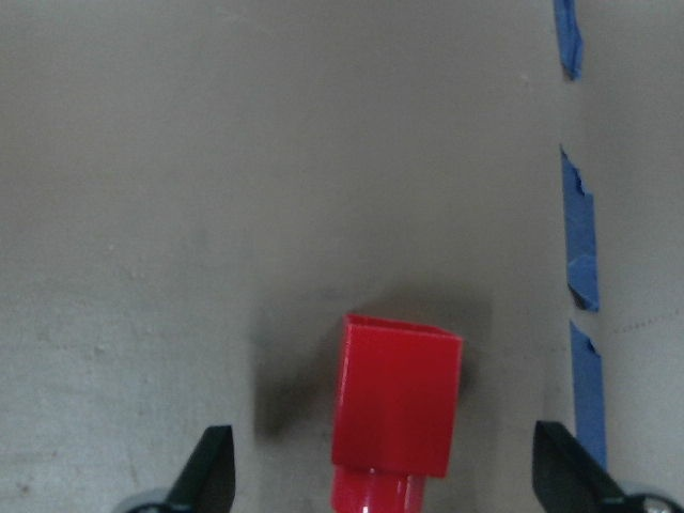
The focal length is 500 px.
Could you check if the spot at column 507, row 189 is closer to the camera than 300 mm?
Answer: Yes.
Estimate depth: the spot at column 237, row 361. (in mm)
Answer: Around 162 mm.
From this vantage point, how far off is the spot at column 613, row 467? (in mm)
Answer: Around 166 mm.
